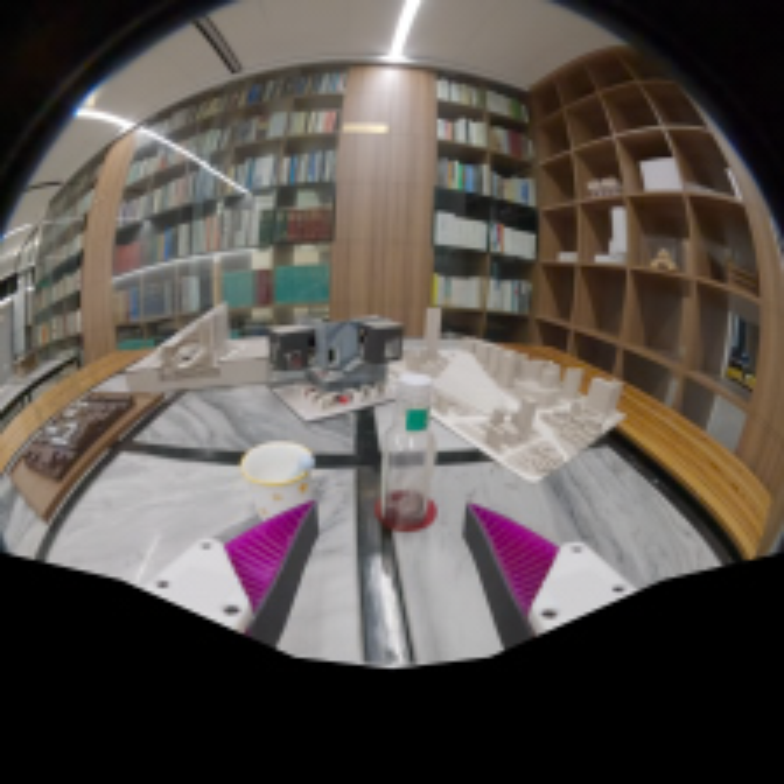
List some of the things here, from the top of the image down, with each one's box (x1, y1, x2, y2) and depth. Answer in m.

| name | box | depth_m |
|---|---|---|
| wooden bookshelf | [434, 74, 574, 343] | 2.329 |
| white architectural model | [126, 304, 270, 392] | 0.819 |
| white architectural model | [402, 308, 448, 378] | 1.163 |
| white architectural model | [388, 336, 623, 483] | 0.612 |
| clear bottle | [382, 374, 438, 532] | 0.343 |
| white cup | [242, 441, 315, 522] | 0.408 |

